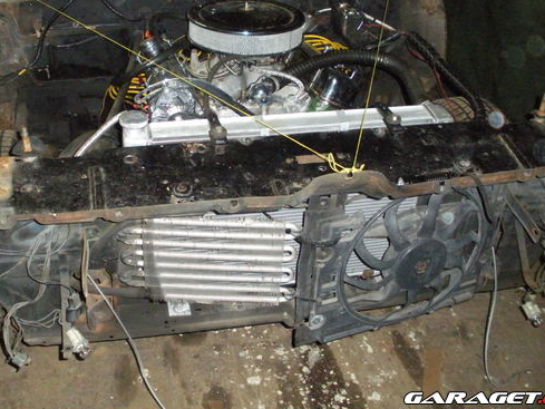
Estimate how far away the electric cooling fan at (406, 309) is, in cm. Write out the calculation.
Edges: (485, 193), (367, 329)
True size ≈ 39.9 cm
Size in pixels = √((485 - 367)² + (329 - 193)²) = 180 px
Focal length ≈ 740 px
Distance from the camera = focal length · true size / size in pixels = 740 · 39.9 / 180 = 164.0 cm
